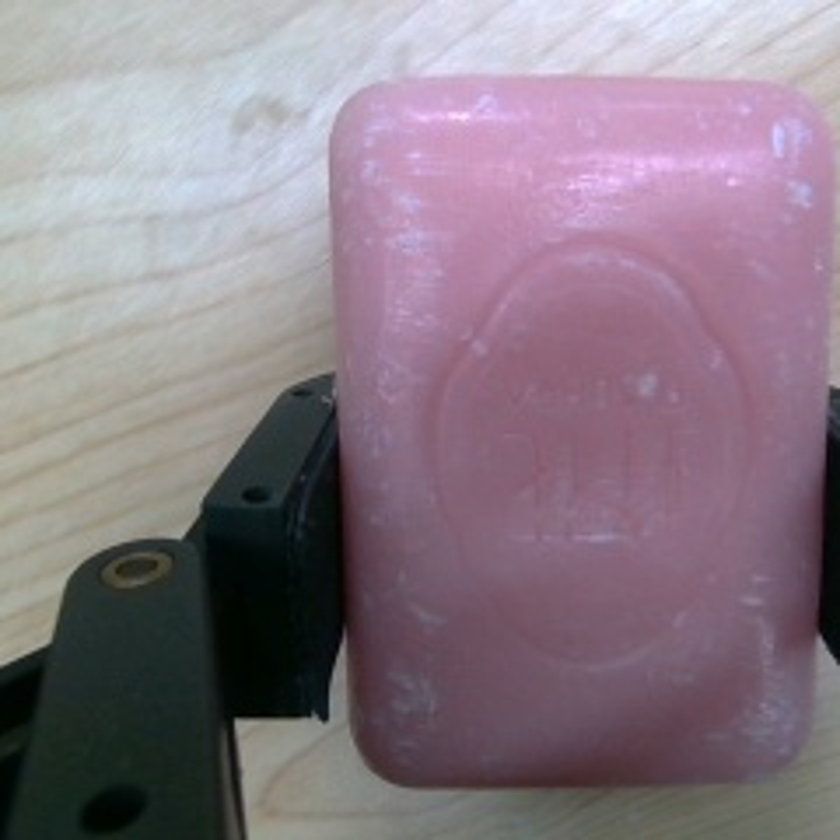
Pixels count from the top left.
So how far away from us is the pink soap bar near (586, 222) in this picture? 2.6 inches
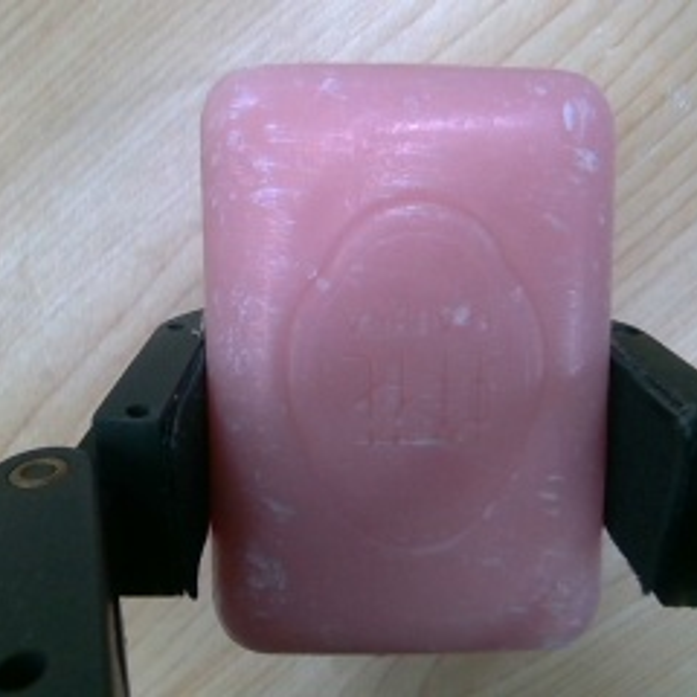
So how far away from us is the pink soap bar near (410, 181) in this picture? 2.5 inches
